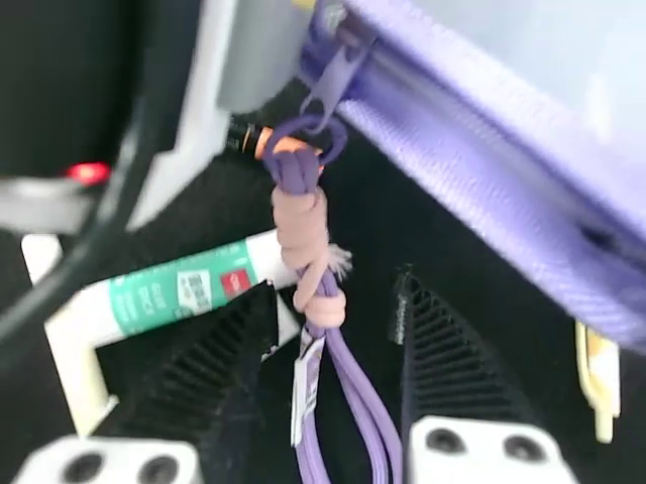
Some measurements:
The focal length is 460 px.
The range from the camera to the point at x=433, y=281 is 17.9 centimetres.
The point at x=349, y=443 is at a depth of 17.1 centimetres.
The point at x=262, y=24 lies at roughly 6.2 centimetres from the camera.
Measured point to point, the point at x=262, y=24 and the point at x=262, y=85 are 0.9 centimetres apart.
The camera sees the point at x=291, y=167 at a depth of 12.8 centimetres.
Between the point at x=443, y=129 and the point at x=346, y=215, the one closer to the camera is the point at x=443, y=129.
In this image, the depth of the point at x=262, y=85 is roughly 7.0 centimetres.
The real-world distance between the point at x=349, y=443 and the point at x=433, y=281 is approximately 6.9 centimetres.
